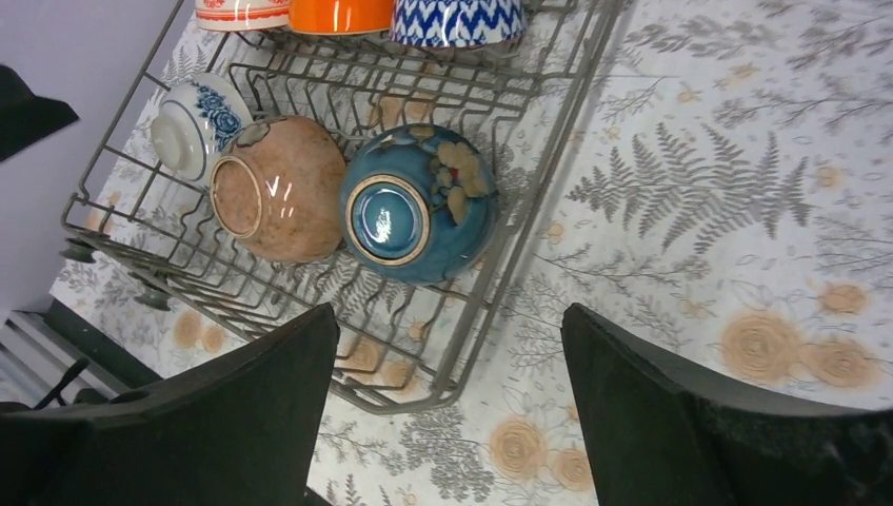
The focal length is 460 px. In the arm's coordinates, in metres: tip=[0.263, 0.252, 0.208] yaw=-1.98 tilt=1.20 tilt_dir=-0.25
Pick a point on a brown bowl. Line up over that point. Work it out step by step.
Brown bowl: at (277, 174)
Going straight down, the gripper lands at: (558, 359)
Gap right in the picture ≈ -0.181 m
Gap up in the picture ≈ 0.134 m
Picture right, in the arm's axes = (cos(yaw), sin(yaw)) = (cos(-1.98), sin(-1.98)) = (-0.398, -0.917)
Picture up, in the arm's axes = (-sin(yaw), cos(yaw)) = (0.917, -0.398)
Move = gap right × picture right + gap up × picture up = -0.181 × (-0.398, -0.917) + 0.134 × (0.917, -0.398) = (0.195, 0.113) m
Goal = tip + move = (0.263, 0.252) + (0.195, 0.113) = (0.458, 0.365) m
Length of the move = √(0.195² + 0.113²) = 0.225 m
Lined up before moving (within 0.02 m)? 0.225 ≥ 0.02, so no
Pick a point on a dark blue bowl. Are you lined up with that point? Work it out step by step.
Dark blue bowl: at (419, 210)
Going straight down, the gripper lands at: (558, 359)
Gap right in the picture ≈ -0.064 m
Gap up in the picture ≈ 0.088 m
Picture right, in the arm's axes = (cos(yaw), sin(yaw)) = (cos(-1.98), sin(-1.98)) = (-0.398, -0.917)
Picture up, in the arm's axes = (-sin(yaw), cos(yaw)) = (0.917, -0.398)
Move = gap right × picture right + gap up × picture up = -0.064 × (-0.398, -0.917) + 0.088 × (0.917, -0.398) = (0.106, 0.024) m
Goal = tip + move = (0.263, 0.252) + (0.106, 0.024) = (0.369, 0.276) m
Length of the move = √(0.106² + 0.024²) = 0.109 m
Lined up (within 0.02 m)? 0.109 ≥ 0.02, so no
